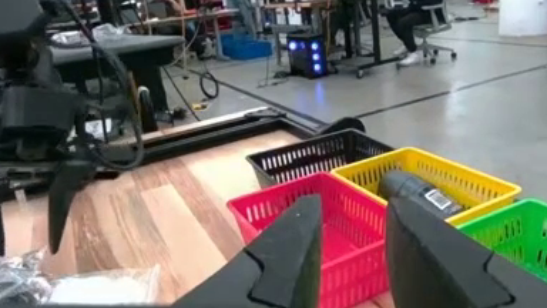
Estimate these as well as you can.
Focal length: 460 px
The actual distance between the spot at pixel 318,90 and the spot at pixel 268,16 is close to 46.8 inches.
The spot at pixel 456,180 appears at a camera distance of 18.1 inches.
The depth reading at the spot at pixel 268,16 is 198.6 inches.
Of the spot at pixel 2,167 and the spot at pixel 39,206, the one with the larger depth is the spot at pixel 39,206.
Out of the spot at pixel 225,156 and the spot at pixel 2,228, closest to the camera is the spot at pixel 2,228.
